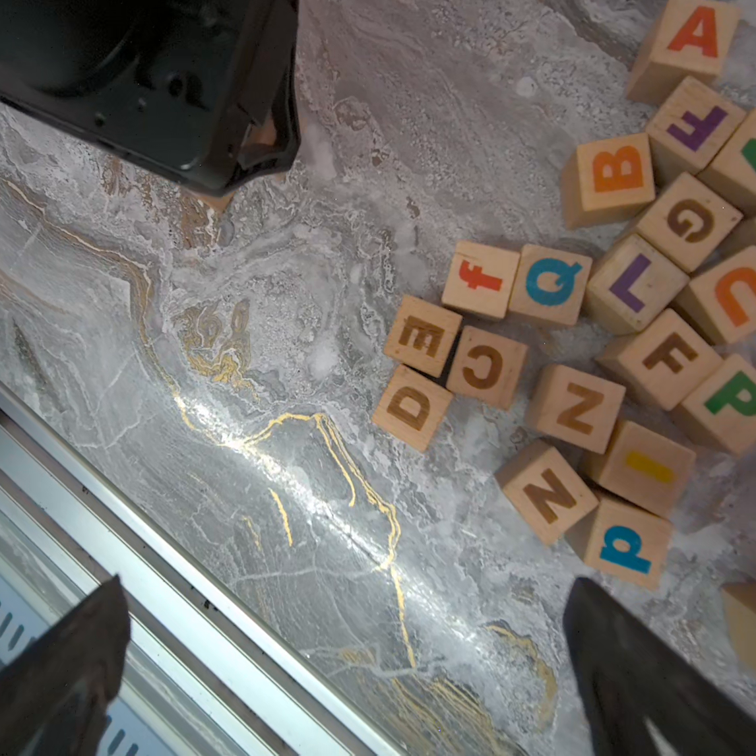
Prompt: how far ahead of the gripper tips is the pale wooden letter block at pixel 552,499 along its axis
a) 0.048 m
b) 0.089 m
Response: b) 0.089 m

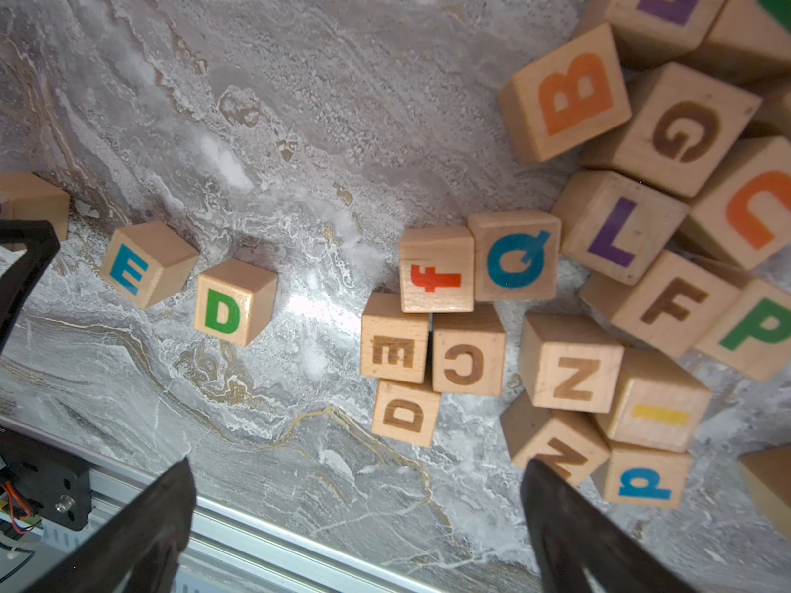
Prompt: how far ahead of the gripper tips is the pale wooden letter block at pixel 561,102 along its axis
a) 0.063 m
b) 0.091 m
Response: a) 0.063 m

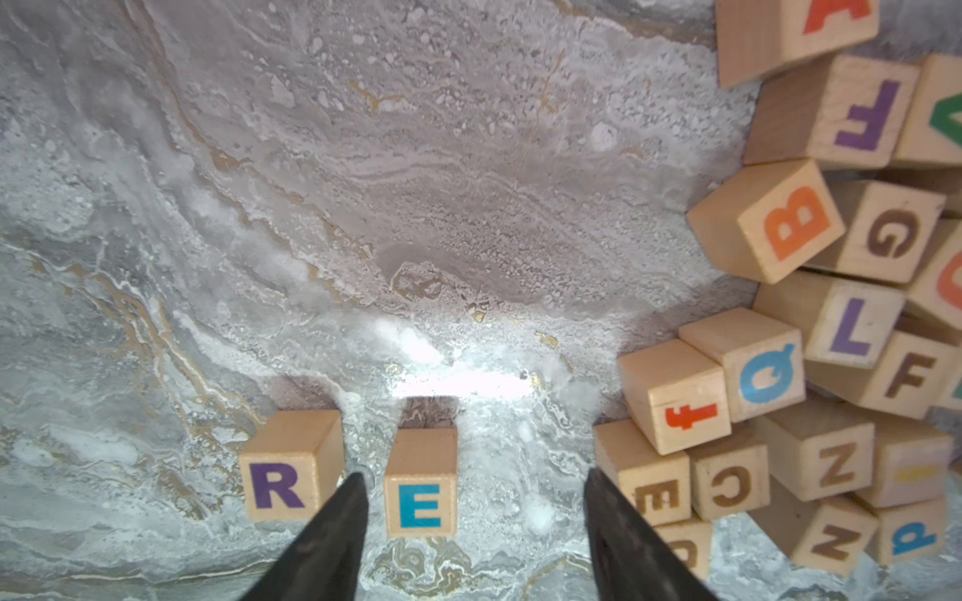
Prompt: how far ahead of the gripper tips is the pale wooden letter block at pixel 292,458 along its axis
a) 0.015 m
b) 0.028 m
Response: b) 0.028 m

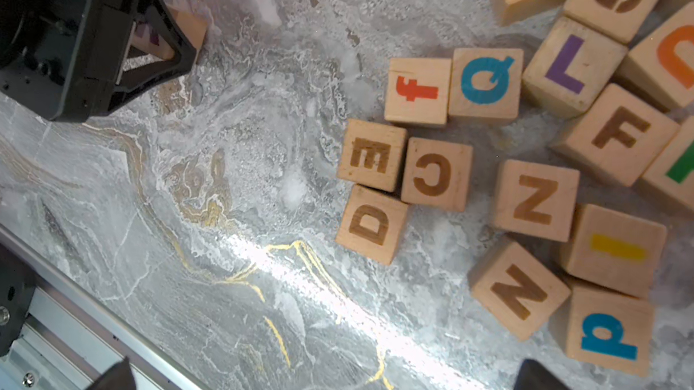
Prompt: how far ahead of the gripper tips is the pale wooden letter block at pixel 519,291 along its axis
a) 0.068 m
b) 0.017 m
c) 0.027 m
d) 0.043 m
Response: a) 0.068 m

